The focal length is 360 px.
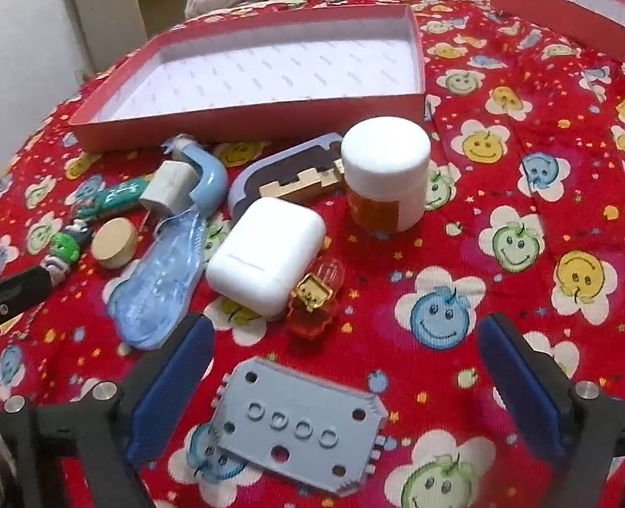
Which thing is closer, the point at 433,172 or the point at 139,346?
the point at 139,346

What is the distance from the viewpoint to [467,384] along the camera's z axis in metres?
0.128

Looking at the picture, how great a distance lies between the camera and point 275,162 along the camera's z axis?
191 mm

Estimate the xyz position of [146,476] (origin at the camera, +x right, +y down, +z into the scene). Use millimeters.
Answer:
(-74, 98, 124)

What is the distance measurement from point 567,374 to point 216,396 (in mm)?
145

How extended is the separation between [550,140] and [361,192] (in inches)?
5.19

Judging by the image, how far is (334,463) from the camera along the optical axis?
116mm

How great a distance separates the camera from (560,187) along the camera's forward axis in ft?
0.530

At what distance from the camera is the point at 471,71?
239 millimetres

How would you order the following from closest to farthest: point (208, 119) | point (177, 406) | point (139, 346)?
point (177, 406), point (139, 346), point (208, 119)

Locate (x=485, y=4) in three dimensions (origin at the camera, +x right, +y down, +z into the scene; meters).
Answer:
(0.278, -0.406, 0.437)

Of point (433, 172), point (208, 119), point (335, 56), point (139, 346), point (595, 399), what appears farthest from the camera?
point (335, 56)

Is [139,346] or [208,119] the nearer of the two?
[139,346]

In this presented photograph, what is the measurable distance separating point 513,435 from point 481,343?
0.046 metres

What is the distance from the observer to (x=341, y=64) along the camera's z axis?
0.887ft

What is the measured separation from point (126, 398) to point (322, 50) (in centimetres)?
31.6

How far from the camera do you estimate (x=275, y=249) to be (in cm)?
15.6

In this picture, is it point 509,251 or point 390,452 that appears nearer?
point 390,452

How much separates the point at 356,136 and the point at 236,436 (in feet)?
0.452

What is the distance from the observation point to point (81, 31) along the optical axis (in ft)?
3.690

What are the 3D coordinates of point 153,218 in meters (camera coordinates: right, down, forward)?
(-0.094, -0.019, 0.197)

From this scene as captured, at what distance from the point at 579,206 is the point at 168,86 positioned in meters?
0.347

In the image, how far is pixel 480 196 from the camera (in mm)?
176
